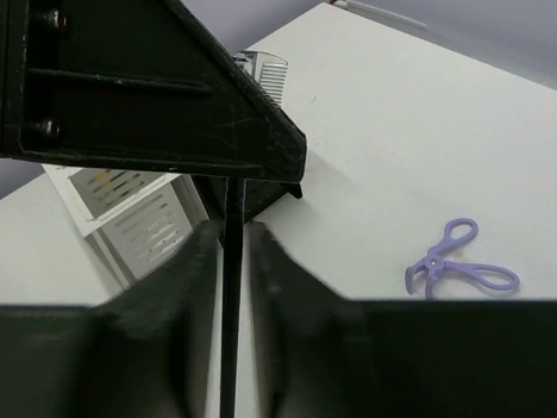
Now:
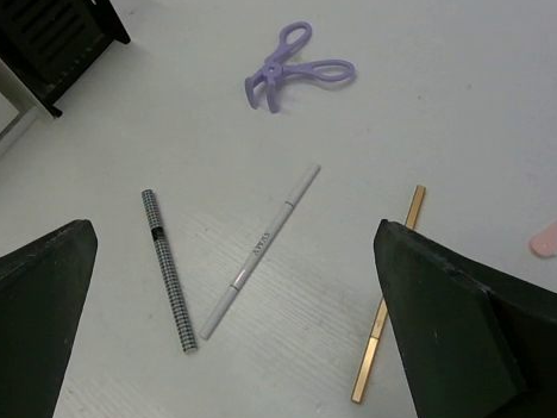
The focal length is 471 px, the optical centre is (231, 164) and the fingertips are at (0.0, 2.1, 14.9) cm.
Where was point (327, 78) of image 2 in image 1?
[489, 284]
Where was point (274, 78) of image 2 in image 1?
[435, 272]
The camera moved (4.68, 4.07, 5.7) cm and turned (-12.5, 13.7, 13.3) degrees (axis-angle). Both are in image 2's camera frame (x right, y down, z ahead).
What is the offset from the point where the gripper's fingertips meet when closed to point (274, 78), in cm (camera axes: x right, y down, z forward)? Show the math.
Same point in image 1: (435, 272)
Lens distortion: small
Corrected for the turn = (435, 272) rotated by (12.5, -13.7, -13.3) degrees = (316, 131)
Parallax in y = 131 - 78 = 53 px
Pixels from centre = 131 - 164 = -33 px
Depth = (focal length · move down - pixels from centre · move ahead) / parallax = (471 · 4.07 - (-33) · 5.7) / 53 = (1916.97 - (-188.1)) / 53 = 2105.07 / 53 = 39.7 cm
Right of the camera = (x - centre x) · depth / focal length = (274 - 231) · 39.7 / 471 = 3.6 cm
Down from the camera = (y - centre y) · depth / focal length = (78 - 164) · 39.7 / 471 = -7.2 cm
From the fingertips = (right, down, depth) - fingertips = (3.6, -7.2, 39.7) - (0.0, 2.1, 14.9) = (3.6, -9.3, 24.8) cm
Between the fingers? no
